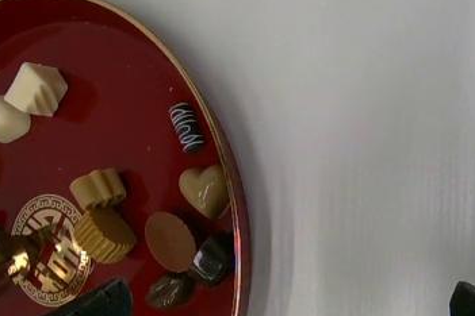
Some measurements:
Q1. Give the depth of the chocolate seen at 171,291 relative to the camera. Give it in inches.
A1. 11.0in

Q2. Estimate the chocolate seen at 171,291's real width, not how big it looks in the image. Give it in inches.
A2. 0.8in

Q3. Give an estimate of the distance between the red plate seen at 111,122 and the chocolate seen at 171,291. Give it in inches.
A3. 4.2in

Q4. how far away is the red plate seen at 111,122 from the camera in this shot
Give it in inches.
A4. 12.1in

